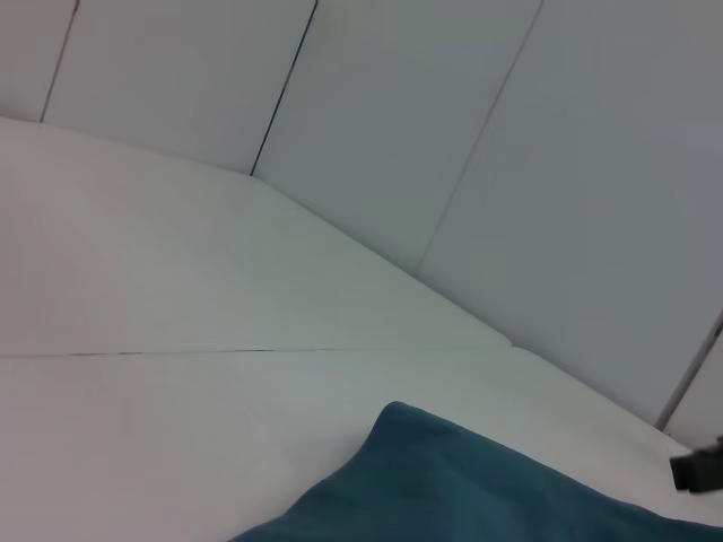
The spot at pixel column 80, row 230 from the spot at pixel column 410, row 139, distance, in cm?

55 cm

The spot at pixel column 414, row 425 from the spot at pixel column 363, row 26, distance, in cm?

85 cm

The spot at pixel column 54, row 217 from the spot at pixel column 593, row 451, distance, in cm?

53 cm

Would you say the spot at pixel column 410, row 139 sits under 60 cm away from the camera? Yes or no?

No

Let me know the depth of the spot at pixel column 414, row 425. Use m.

0.38 m

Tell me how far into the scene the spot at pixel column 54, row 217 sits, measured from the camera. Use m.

0.61 m

